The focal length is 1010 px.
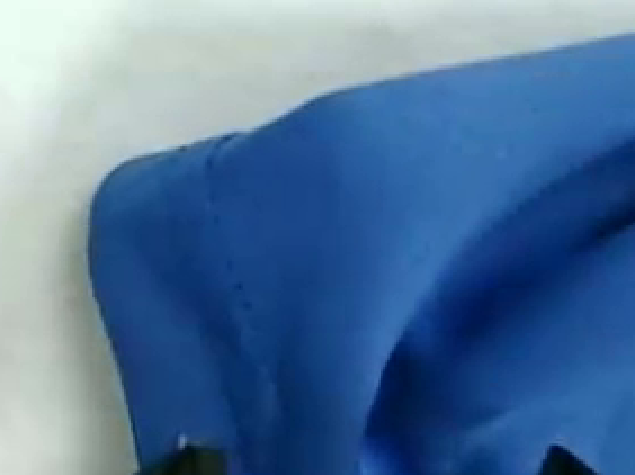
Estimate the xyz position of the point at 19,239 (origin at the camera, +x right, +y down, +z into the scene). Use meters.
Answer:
(-0.041, 0.000, 0.138)

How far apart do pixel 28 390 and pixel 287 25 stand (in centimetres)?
6.4

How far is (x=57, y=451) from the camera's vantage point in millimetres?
149

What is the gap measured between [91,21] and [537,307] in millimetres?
69

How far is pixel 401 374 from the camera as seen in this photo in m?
0.142

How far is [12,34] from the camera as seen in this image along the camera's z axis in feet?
0.422

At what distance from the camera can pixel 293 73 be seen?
0.435ft

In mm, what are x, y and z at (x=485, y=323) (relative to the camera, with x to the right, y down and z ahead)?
(23, 12, 140)

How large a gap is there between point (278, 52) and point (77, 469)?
69 mm

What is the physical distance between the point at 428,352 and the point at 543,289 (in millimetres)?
18

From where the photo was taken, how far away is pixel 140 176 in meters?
0.131

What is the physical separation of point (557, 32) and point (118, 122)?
0.188ft

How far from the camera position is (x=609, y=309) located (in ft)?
0.453

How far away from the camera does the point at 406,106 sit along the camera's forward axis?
0.119m

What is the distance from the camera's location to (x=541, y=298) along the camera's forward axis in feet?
0.457

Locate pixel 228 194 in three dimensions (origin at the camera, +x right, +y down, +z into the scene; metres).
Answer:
(-0.011, -0.005, 0.124)

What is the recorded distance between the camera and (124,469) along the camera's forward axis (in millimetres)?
151
